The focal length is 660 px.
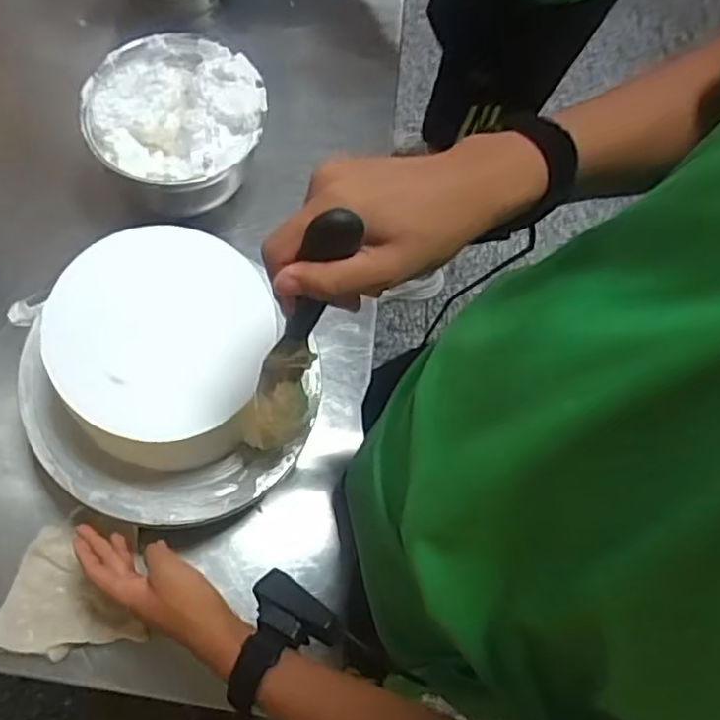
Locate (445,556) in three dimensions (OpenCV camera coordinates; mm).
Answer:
(50, 124, 418)

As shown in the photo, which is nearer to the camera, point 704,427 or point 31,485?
point 704,427

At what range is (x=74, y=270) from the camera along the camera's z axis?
52.6 cm

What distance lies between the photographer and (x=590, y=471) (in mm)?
329

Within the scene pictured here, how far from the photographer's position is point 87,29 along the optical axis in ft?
3.29

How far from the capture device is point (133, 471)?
57.2 cm

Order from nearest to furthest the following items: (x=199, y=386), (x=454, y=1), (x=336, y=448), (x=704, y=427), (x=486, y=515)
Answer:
(x=704, y=427)
(x=486, y=515)
(x=199, y=386)
(x=336, y=448)
(x=454, y=1)

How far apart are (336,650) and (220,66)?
0.62m

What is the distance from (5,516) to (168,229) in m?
0.36

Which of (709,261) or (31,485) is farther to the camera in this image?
(31,485)

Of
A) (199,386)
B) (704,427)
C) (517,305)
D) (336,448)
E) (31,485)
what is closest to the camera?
(704,427)

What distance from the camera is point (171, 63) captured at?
78.0cm

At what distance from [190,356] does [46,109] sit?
751mm

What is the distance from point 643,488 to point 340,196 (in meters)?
0.20

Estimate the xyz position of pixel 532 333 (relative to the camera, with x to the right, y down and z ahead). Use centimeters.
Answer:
(9.3, -1.3, 40.7)

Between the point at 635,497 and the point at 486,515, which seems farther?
the point at 486,515

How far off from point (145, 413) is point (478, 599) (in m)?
0.27

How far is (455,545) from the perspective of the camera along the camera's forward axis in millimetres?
409

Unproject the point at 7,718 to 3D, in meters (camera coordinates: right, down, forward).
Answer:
(-0.712, 0.729, 1.169)

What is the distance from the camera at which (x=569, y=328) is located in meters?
0.38

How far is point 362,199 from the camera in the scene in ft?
1.18

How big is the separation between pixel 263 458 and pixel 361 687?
0.22 m

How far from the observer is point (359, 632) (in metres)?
0.66
